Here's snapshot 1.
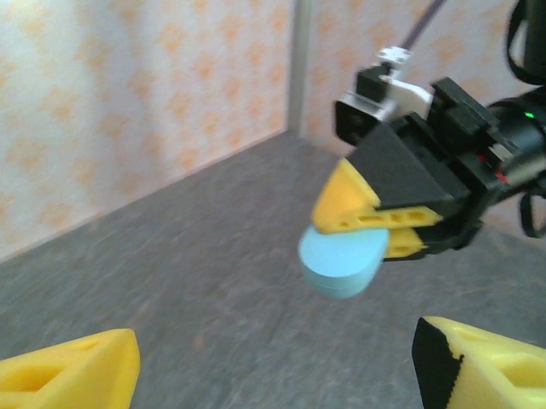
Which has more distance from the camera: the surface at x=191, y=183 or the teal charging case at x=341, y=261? surface at x=191, y=183
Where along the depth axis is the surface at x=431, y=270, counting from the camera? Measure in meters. 0.597
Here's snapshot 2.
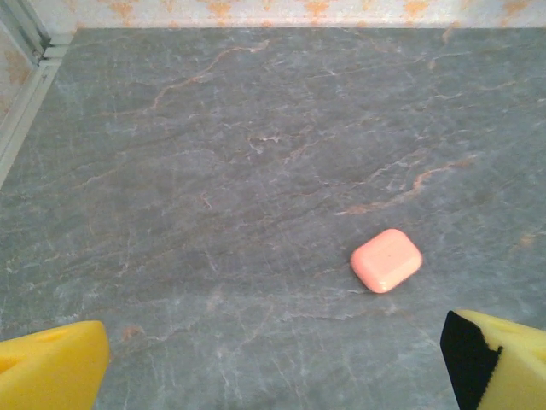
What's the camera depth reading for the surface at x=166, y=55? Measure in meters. 0.467
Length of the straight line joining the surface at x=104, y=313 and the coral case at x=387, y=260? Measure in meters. 0.253
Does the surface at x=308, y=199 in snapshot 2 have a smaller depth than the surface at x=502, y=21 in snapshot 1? Yes
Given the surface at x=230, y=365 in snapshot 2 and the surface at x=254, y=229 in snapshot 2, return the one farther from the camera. surface at x=254, y=229 in snapshot 2
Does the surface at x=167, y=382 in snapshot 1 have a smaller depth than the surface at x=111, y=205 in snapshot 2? No
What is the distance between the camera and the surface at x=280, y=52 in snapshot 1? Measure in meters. 0.854
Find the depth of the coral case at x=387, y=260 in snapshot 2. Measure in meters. 0.295
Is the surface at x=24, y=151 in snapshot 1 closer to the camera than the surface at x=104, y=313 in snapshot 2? No
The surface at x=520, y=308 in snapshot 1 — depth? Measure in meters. 0.541
